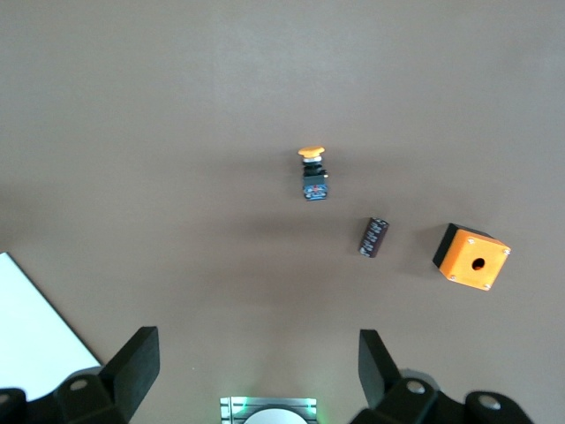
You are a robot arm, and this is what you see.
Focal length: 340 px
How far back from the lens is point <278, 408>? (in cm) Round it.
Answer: Approx. 69 cm.
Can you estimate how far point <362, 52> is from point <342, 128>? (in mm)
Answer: Approx. 110 mm.
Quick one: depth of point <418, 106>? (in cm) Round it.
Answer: Approx. 51 cm.
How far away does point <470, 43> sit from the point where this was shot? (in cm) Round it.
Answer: Approx. 48 cm.
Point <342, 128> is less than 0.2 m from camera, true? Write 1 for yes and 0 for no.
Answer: 0
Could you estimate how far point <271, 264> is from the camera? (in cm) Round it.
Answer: Approx. 60 cm.
